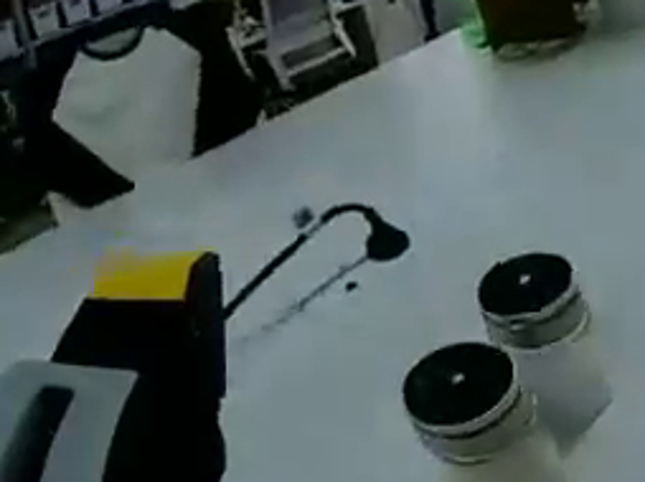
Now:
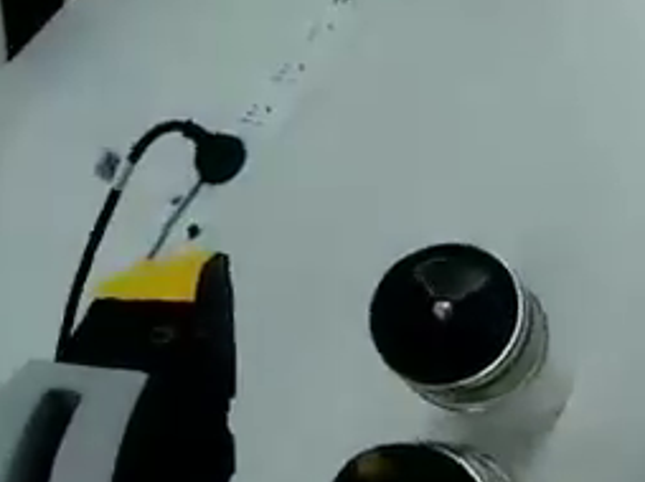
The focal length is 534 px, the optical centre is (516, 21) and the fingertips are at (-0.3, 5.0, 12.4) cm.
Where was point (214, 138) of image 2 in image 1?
[386, 227]
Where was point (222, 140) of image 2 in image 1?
[391, 231]
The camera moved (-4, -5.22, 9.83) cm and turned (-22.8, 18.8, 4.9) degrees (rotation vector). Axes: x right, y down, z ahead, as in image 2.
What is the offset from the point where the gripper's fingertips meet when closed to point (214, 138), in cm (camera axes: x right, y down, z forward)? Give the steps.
Match in image 1: (386, 227)
Lens distortion: large, but it has little effect on this depth
Without the rotation = (386, 227) rotated by (22.8, -18.8, -4.9) degrees = (205, 34)
Parallax in y = 34 − 138 = -104 px
Pixels from centre = 34 − 21 = 13 px
Depth = (focal length × move down − pixels from centre × move ahead) ÷ parallax = (534 × (-5.22) − 13 × 9.83) ÷ (-104) = (-2787.48 − 127.79) ÷ (-104) = -2915.27 ÷ (-104) = 28.0 cm
Right of the camera ≈ -18.3 cm
Down from the camera ≈ 7.1 cm
Offset = (right, down, depth) − fingertips = (-18.3, 7.1, 28.0) − (-0.3, 5.0, 12.4) = (-18.0, 2.1, 15.6) cm
Between the fingers? no
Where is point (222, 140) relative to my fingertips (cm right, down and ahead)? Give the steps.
Match in image 1: (391, 231)
Lens distortion: large, but it has little effect on this depth
Without the rotation = (391, 231) rotated by (22.8, -18.8, -4.9) degrees = (212, 37)
Parallax in y = 37 − 140 = -103 px
Pixels from centre = 37 − 21 = 16 px
Depth = (focal length × move down − pixels from centre × move ahead) ÷ parallax = (534 × (-5.22) − 16 × 9.83) ÷ (-103) = (-2787.48 − 157.28) ÷ (-103) = -2944.76 ÷ (-103) = 28.6 cm
Right of the camera ≈ -18.1 cm
Down from the camera ≈ 7.3 cm
Offset = (right, down, depth) − fingertips = (-18.1, 7.3, 28.6) − (-0.3, 5.0, 12.4) = (-17.8, 2.3, 16.2) cm
Between the fingers? no
